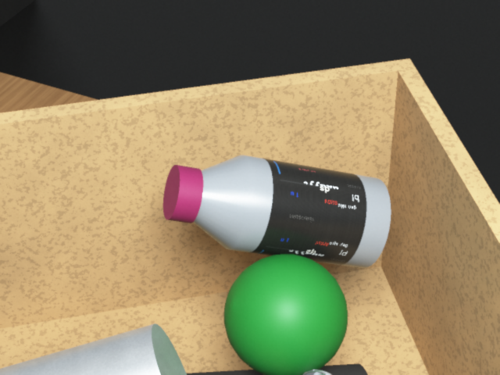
Check: the ball near [285, 316] nearer than 0.76 m to camera? Answer yes or no.
Yes
Which one is deeper in the image, the bottle near [283, 209] or the surface at [336, 268]?
The surface at [336, 268]
Depth estimate for the surface at [323, 306], please.
0.509 m
